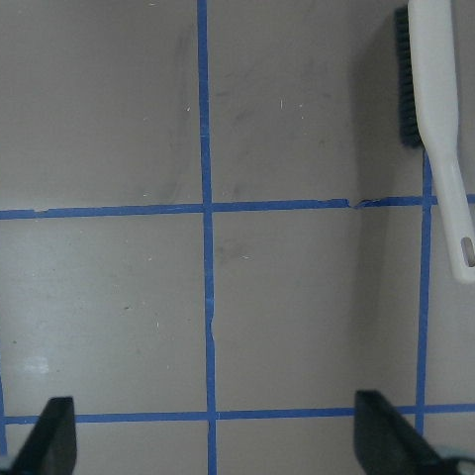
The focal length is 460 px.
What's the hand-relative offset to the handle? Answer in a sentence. Move the gripper 0.246 m right, 0.025 m up and 0.265 m forward.
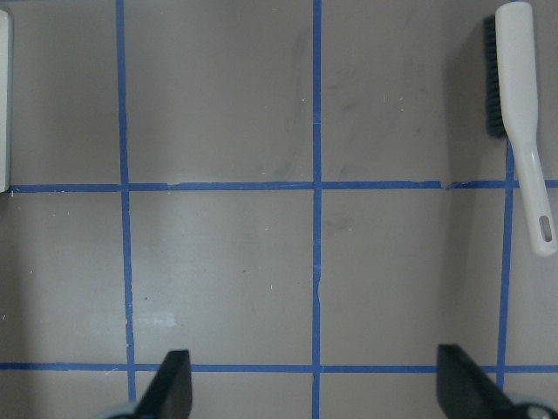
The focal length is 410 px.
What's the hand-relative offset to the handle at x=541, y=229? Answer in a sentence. Move the gripper 0.258 m right, 0.012 m up and 0.265 m forward.
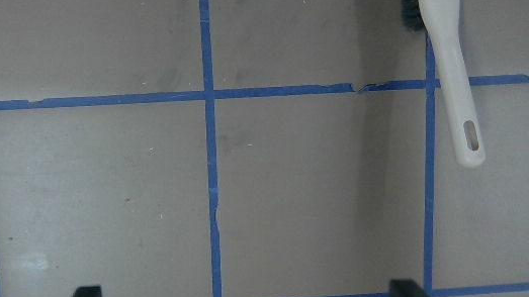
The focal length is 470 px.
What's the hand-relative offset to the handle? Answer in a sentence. Move the gripper 0.213 m right, 0.063 m up and 0.280 m forward.
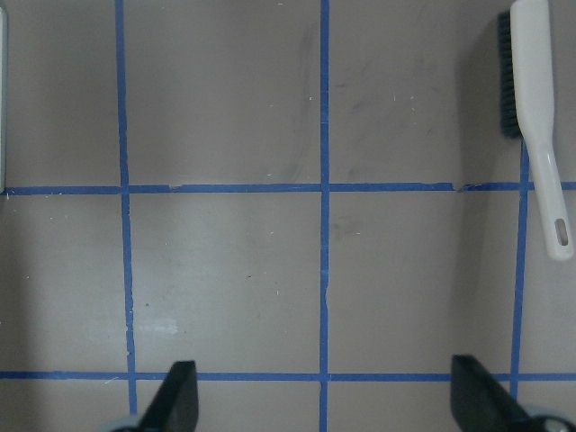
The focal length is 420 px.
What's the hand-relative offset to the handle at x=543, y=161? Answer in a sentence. Move the gripper 0.249 m right, 0.087 m up and 0.287 m forward.
